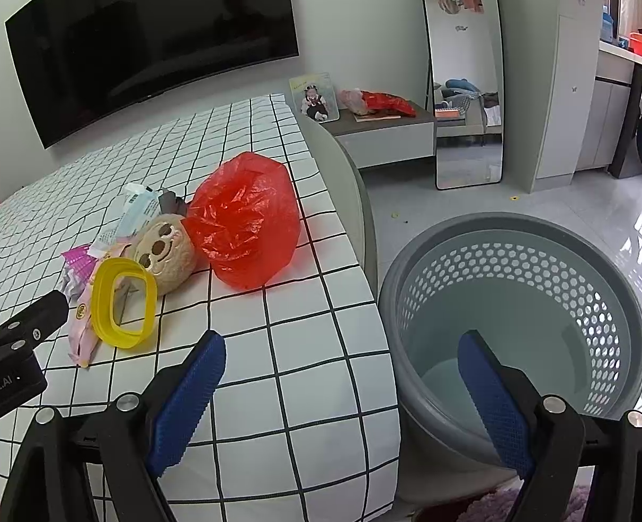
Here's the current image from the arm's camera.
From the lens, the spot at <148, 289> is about 0.23 m away.
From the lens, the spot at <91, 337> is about 0.23 m away.
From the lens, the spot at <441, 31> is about 1.12 m away.
